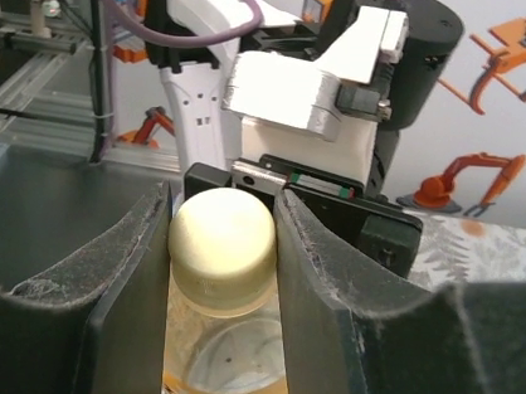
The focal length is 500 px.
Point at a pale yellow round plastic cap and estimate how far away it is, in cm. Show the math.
Location: (222, 237)
Edge pixels: (222, 188), (222, 316)
Size in pixels = 316 − 188 = 128 px
Physical size ≈ 3.5 cm
Distance from the camera = focal length × physical size / size in pixels = 500 × 3.5 / 128 = 13.7 cm
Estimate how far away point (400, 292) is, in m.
0.07
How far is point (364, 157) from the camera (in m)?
0.21
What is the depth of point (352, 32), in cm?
18.6
